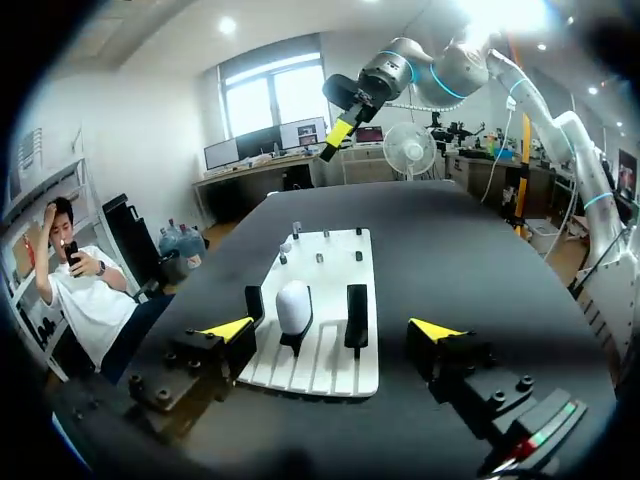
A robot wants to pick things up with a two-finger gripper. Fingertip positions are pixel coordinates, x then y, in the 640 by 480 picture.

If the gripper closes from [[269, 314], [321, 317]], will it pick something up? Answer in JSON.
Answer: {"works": true}

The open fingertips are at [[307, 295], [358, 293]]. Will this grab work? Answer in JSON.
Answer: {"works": false, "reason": "finger_hits_object"}

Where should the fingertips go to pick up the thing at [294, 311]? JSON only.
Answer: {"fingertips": [[274, 314], [315, 319]]}

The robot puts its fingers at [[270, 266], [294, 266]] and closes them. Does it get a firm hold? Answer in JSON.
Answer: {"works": false, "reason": "misses"}

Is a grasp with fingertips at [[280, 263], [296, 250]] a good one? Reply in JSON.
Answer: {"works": true}

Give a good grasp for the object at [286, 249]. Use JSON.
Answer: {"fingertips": [[275, 257], [298, 256]]}

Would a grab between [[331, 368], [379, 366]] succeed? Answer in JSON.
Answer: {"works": false, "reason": "slips"}

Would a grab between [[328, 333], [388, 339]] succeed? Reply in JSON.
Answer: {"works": true}

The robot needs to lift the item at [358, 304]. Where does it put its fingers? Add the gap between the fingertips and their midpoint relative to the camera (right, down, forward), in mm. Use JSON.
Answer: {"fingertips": [[337, 327], [378, 326]], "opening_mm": 42, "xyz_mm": [28, 82, 198]}

